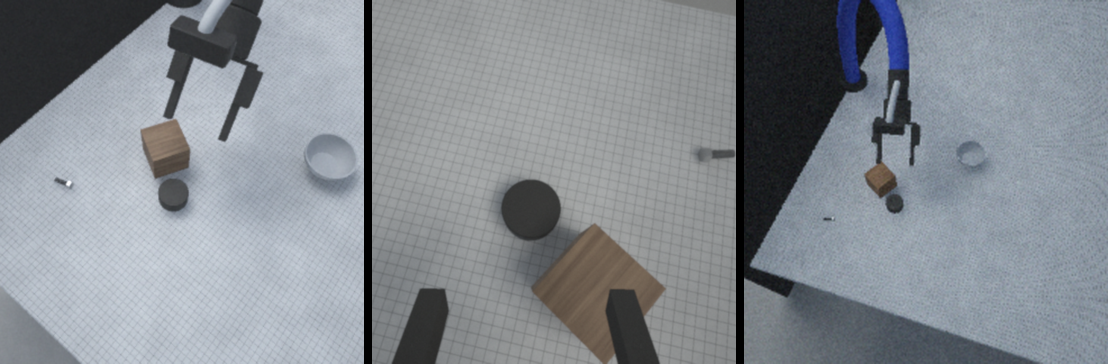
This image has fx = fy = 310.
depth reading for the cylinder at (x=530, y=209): 238 millimeters
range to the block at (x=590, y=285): 193 millimeters
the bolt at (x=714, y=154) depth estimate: 280 millimeters
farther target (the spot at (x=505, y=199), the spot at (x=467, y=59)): the spot at (x=467, y=59)
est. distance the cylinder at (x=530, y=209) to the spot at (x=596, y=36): 193 millimeters
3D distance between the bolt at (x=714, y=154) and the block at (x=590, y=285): 169 millimeters
